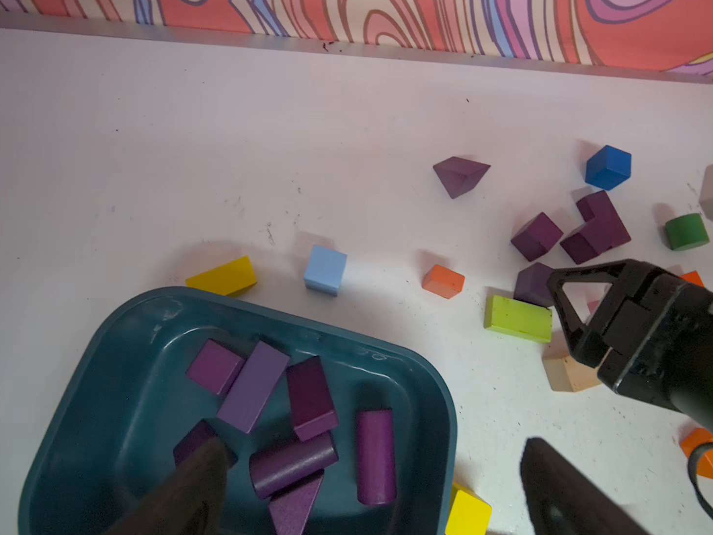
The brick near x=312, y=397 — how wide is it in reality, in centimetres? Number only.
3.0
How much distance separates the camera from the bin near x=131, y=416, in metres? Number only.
0.245
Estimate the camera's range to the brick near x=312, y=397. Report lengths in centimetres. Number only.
24.3
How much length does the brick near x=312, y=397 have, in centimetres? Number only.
5.5
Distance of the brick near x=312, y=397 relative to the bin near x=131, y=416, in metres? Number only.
0.136
